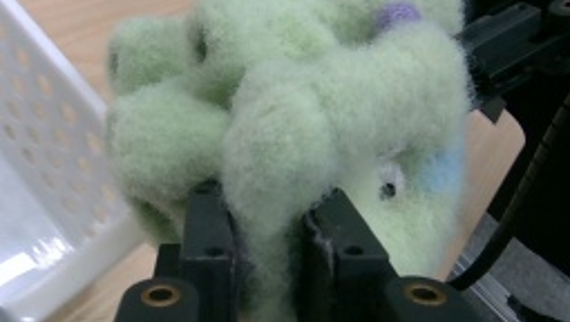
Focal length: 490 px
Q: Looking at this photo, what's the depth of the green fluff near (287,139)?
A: The distance from the camera to the green fluff near (287,139) is 8.0 centimeters.
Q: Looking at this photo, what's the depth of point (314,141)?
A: The distance from the camera to point (314,141) is 8.2 centimeters.
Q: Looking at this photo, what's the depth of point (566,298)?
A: The distance from the camera to point (566,298) is 144.5 centimeters.
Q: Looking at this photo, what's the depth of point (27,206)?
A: The distance from the camera to point (27,206) is 21.0 centimeters.
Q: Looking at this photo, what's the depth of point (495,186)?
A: The distance from the camera to point (495,186) is 41.5 centimeters.
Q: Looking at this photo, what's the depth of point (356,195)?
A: The distance from the camera to point (356,195) is 9.9 centimeters.
